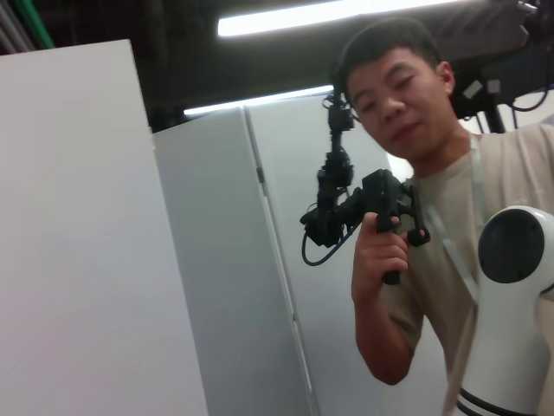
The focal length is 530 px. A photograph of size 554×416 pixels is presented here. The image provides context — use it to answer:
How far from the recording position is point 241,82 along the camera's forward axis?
5.178 meters

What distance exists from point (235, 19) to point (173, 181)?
9.208 ft

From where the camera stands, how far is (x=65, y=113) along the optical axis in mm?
852

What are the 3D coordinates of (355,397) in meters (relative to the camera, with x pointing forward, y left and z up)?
(1.315, -0.208, -0.461)

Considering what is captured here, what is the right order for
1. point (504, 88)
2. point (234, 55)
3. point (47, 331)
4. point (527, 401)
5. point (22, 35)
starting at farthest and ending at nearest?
1. point (234, 55)
2. point (22, 35)
3. point (504, 88)
4. point (47, 331)
5. point (527, 401)

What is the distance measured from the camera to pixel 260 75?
519.5 centimetres

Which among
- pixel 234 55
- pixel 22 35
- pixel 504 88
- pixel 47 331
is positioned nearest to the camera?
pixel 47 331

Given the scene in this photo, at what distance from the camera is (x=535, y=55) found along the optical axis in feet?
3.851

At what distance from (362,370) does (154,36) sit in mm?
4028

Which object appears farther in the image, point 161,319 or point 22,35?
point 22,35

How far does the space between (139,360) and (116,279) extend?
12.7 centimetres

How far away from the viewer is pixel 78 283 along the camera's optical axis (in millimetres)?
802

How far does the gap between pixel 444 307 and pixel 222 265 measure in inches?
26.39

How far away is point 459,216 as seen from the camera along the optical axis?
86.0cm

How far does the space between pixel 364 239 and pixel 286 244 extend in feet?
1.868

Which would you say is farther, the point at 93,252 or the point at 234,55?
the point at 234,55

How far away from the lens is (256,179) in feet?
4.641

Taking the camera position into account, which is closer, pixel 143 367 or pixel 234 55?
pixel 143 367

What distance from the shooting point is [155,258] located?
836 mm

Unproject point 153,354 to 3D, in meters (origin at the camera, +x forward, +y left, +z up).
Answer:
(0.804, 0.179, -0.217)

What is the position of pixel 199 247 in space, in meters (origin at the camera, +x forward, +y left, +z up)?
(1.433, 0.196, -0.099)

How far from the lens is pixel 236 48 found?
204.76 inches

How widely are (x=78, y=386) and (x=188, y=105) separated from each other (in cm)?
454.5
